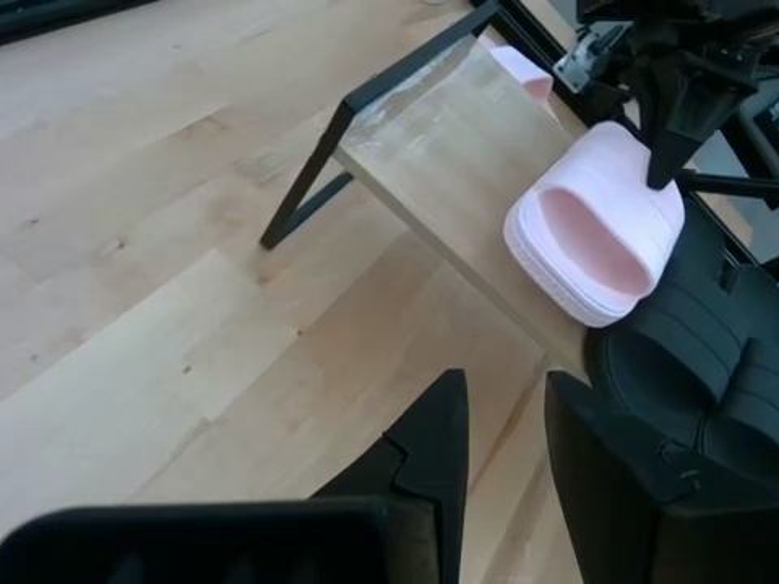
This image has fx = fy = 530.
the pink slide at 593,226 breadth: 3.6 in
